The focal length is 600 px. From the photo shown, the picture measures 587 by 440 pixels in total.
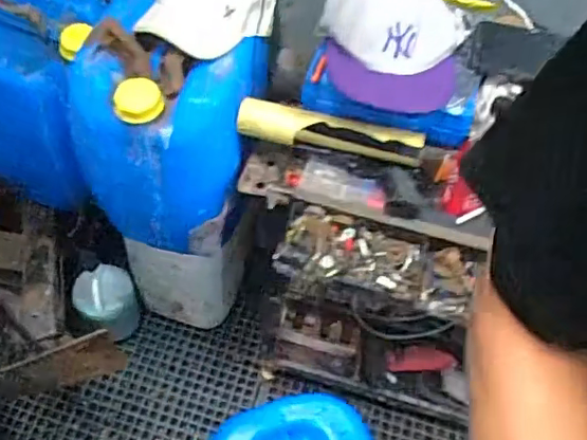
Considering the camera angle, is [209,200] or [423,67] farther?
[209,200]

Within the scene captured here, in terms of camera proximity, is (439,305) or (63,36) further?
(63,36)

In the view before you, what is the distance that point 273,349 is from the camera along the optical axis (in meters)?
1.455

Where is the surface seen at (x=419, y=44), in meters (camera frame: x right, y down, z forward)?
(0.176, -0.249, 0.911)

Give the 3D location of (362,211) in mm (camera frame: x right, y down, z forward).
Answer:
(101, -12, 936)

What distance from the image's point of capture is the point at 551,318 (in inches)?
13.97

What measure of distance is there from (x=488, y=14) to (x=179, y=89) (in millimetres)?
480

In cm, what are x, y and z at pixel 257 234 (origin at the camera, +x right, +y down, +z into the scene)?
(-6.7, 2.6, 107.3)

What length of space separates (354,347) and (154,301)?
1.640 feet

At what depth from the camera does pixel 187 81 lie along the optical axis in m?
0.911

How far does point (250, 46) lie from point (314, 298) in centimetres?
48.4

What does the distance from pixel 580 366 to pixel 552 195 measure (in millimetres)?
97

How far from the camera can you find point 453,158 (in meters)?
0.956

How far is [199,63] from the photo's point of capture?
36.13 inches

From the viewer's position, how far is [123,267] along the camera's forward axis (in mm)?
1373

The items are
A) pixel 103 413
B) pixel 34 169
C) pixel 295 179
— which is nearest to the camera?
pixel 295 179

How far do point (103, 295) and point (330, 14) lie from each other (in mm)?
805

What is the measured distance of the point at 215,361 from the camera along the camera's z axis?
1.464 meters

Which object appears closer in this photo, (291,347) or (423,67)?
(423,67)

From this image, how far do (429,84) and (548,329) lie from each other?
0.620m

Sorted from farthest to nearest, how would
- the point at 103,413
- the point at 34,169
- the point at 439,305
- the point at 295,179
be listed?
the point at 103,413
the point at 34,169
the point at 295,179
the point at 439,305

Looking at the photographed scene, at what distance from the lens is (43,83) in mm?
985

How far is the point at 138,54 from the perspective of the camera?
93.3 cm
